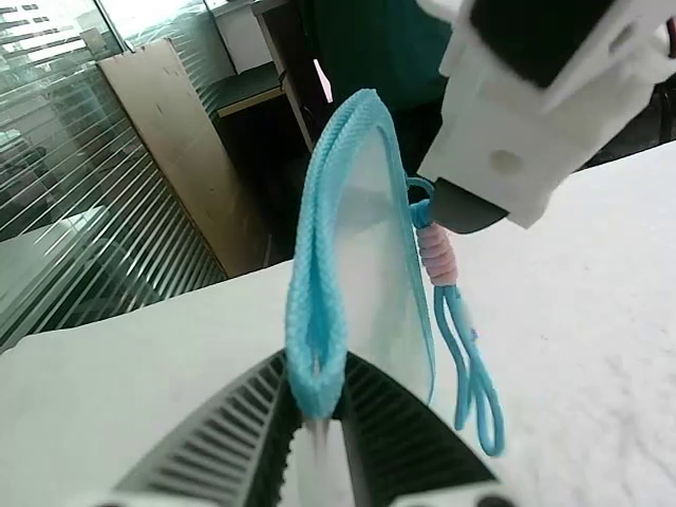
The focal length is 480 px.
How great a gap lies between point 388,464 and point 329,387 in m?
0.026

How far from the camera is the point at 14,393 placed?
0.509 meters

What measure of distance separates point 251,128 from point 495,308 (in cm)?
178.3

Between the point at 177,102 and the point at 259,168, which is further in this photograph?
the point at 259,168

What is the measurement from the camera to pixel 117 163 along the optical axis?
45.23 inches

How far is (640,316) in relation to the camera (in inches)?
12.78

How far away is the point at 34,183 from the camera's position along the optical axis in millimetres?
929

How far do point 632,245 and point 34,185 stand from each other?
39.28 inches

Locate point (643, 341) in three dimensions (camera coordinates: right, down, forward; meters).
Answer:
(0.195, 0.057, 0.307)

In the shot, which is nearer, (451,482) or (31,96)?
(451,482)

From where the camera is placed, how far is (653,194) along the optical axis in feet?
1.425

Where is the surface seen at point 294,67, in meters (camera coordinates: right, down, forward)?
(-0.135, -0.552, 1.415)

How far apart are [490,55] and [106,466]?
0.399 meters

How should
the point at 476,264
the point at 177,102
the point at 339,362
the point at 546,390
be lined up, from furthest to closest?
the point at 177,102 → the point at 476,264 → the point at 546,390 → the point at 339,362

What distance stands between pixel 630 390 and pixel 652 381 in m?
0.014

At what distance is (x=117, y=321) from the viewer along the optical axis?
1.870 ft

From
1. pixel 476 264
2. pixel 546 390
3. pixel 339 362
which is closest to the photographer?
pixel 339 362

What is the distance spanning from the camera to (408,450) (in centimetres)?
9.5

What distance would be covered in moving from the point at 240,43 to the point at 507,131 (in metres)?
2.378

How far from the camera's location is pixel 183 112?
1507 mm

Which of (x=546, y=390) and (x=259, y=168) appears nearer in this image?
(x=546, y=390)

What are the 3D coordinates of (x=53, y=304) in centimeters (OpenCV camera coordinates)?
(-50.5, 9.0, 84.5)

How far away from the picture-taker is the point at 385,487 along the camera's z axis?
87 millimetres
